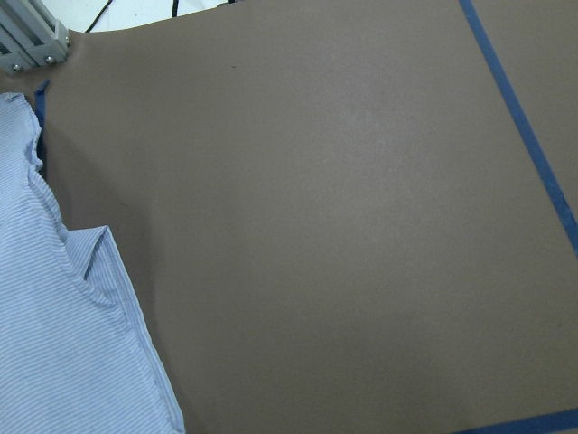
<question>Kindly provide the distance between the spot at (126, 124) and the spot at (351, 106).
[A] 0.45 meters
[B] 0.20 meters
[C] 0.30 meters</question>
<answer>B</answer>
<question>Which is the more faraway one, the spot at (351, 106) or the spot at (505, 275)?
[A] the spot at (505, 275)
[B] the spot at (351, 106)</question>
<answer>B</answer>
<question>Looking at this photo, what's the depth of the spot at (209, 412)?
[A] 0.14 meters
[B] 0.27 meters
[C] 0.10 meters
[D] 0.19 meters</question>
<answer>B</answer>
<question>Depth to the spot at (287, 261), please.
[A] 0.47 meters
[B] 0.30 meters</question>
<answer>B</answer>
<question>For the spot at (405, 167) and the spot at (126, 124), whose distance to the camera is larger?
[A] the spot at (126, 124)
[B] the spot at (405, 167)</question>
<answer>A</answer>
